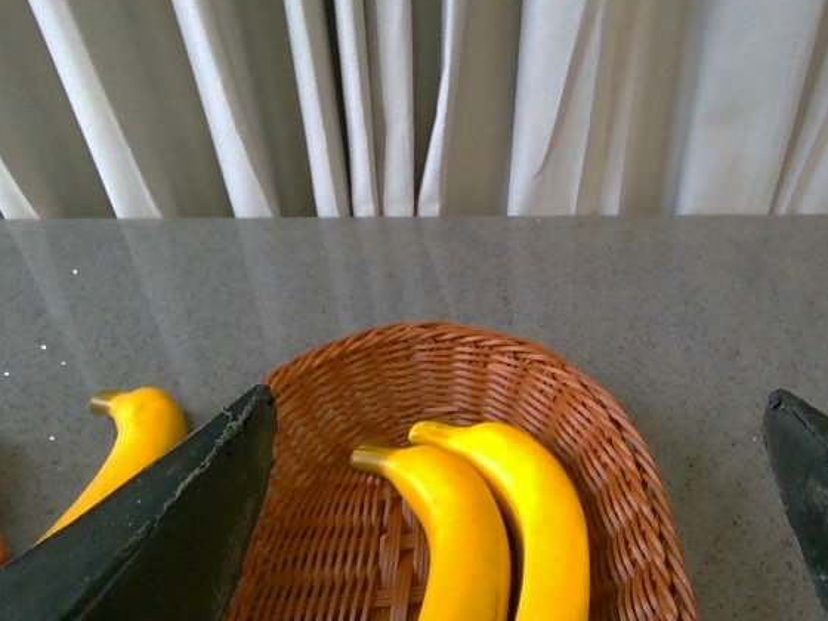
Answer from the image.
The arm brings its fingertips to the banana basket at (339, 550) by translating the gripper 80 mm to the left, 220 mm down and 123 mm forward.
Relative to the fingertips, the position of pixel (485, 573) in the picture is lower.
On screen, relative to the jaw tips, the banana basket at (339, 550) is lower.
